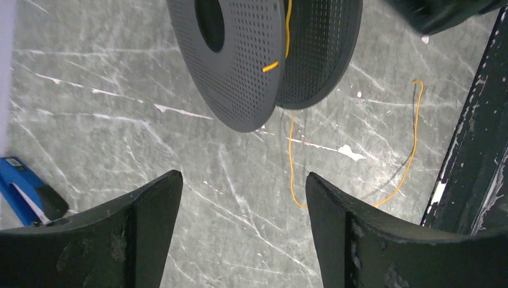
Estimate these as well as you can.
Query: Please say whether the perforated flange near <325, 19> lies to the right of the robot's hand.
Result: Yes
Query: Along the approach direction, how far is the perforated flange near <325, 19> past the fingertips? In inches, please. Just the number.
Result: 4.5
